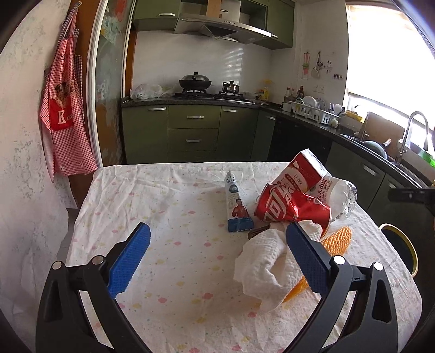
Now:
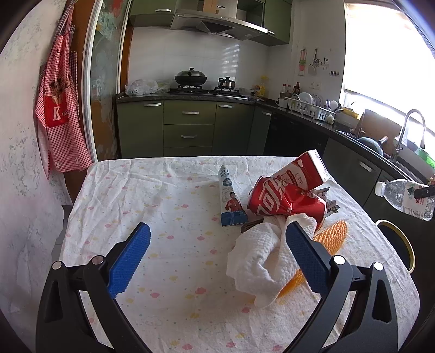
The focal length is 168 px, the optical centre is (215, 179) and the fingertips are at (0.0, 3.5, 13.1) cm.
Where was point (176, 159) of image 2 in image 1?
[182, 165]
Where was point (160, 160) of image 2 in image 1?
[166, 166]
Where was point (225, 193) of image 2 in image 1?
[231, 199]
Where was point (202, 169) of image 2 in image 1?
[209, 175]
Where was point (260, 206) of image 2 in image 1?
[267, 213]
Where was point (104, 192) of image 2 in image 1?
[111, 198]
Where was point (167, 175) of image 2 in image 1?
[174, 181]
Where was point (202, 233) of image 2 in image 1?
[209, 239]
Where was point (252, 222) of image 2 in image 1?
[259, 228]
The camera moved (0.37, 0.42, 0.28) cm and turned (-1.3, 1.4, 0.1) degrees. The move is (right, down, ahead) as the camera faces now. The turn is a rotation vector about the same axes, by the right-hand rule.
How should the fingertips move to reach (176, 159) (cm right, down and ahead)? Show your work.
In image 1: (182, 165)
Lens distortion: small
Corrected for the turn = (182, 165) rotated by (1.3, -1.4, -0.1) degrees = (178, 161)
Parallax in x = 178 - 176 = 2 px, too small to triangulate
Depth by eye ≈ 34.4 cm
Right of the camera ≈ -8.4 cm
Down from the camera ≈ -4.1 cm
Offset = (right, down, depth) - fingertips = (-8.4, -4.1, 34.4) - (0.0, 3.5, 13.1) = (-8.4, -7.6, 21.3) cm
If I closed now, would that point be between the fingertips? no
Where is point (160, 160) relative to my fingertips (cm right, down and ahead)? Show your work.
In image 1: (166, 166)
Lens distortion: small
Corrected for the turn = (166, 166) rotated by (1.3, -1.4, -0.1) degrees = (161, 162)
Parallax in y = 162 - 160 = 2 px, too small to triangulate
Depth by eye ≈ 33.4 cm
Right of the camera ≈ -11.5 cm
Down from the camera ≈ -3.9 cm
Offset = (right, down, depth) - fingertips = (-11.5, -3.9, 33.4) - (0.0, 3.5, 13.1) = (-11.5, -7.4, 20.3) cm
If I closed now, would that point be between the fingertips? no
